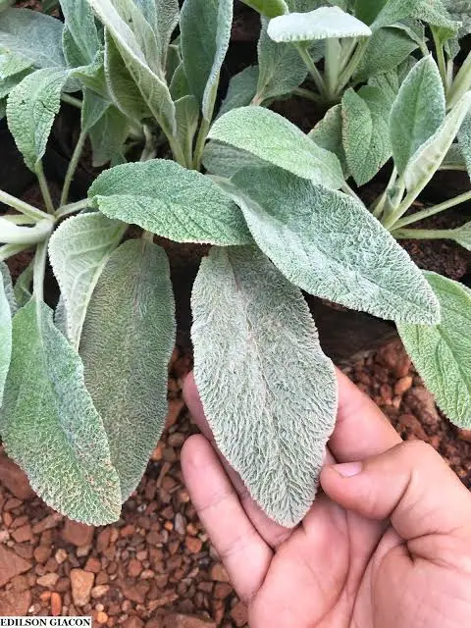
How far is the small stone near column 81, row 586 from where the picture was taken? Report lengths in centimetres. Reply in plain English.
The camera sees the small stone near column 81, row 586 at a depth of 53.3 cm.
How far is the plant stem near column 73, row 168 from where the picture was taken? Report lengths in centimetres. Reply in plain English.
The camera sees the plant stem near column 73, row 168 at a depth of 48.8 cm.
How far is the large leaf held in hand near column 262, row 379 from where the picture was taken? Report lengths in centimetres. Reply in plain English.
The camera sees the large leaf held in hand near column 262, row 379 at a depth of 42.2 cm.
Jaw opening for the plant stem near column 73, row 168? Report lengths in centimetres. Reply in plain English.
Measured across, the plant stem near column 73, row 168 comes to 0.3 cm.
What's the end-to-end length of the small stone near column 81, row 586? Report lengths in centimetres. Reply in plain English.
The real-world length of the small stone near column 81, row 586 comes to approximately 1.9 cm.
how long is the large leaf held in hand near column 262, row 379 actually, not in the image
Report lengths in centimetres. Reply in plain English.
A ruler laid along the large leaf held in hand near column 262, row 379 would read about 11.6 cm.
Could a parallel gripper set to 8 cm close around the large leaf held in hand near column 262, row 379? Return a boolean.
true
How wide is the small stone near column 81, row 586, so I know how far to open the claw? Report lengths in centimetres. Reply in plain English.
The width across the small stone near column 81, row 586 works out to 1.1 cm.
